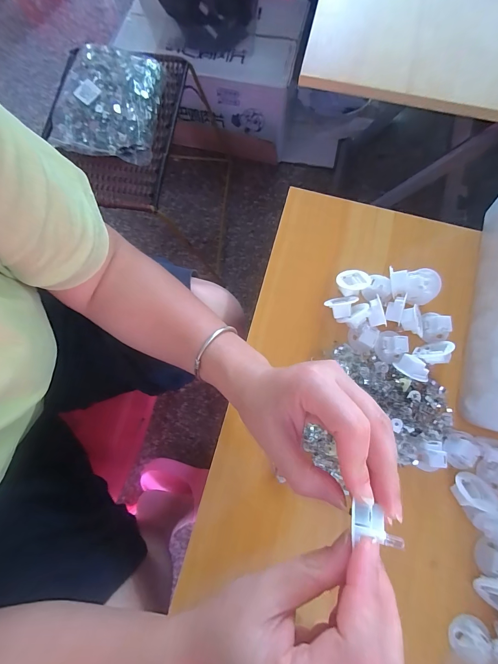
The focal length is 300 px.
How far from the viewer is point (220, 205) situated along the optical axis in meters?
0.935

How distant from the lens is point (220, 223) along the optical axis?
3.028 feet

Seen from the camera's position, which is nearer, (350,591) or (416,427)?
(350,591)

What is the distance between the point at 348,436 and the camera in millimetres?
153

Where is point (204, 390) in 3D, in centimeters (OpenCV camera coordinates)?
(-12.0, 15.6, 79.8)

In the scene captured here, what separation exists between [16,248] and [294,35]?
1017 mm

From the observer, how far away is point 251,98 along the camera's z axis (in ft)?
2.668

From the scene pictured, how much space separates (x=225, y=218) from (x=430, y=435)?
0.810 metres

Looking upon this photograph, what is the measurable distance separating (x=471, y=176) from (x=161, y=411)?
0.854 m

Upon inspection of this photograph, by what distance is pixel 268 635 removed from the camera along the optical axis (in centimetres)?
13.9

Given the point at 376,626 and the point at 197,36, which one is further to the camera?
the point at 197,36

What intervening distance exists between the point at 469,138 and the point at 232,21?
0.702 metres

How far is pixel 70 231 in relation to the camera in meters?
0.239

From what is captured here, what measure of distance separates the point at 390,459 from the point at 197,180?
100.6cm

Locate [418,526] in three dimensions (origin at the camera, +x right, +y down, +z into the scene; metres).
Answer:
(0.149, 0.174, 0.265)

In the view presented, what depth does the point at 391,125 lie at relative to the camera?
36.36 inches

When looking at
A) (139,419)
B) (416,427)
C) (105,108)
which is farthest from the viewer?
(105,108)

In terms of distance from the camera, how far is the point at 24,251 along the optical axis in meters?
0.214

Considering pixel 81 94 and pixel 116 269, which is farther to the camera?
pixel 81 94

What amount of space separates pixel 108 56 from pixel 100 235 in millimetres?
623

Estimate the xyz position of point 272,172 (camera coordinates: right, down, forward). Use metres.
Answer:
(0.072, -0.506, 0.980)

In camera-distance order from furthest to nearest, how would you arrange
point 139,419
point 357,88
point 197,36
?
point 197,36
point 139,419
point 357,88

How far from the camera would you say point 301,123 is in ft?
3.353
